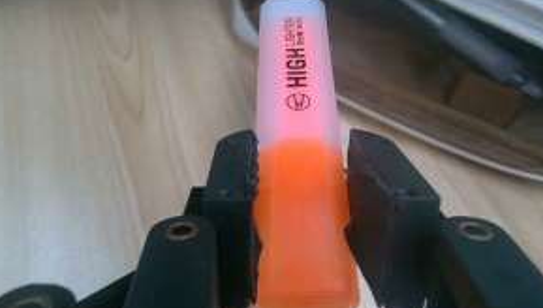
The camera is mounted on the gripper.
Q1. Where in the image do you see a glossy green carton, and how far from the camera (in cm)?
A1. I'd need a view that shows the glossy green carton, and this one doesn't.

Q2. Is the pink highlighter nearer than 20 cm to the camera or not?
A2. Yes.

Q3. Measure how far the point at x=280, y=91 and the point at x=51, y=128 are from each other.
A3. 14.9 cm.

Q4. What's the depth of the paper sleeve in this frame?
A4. This photo doesn't show any paper sleeve.

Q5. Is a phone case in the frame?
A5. No.

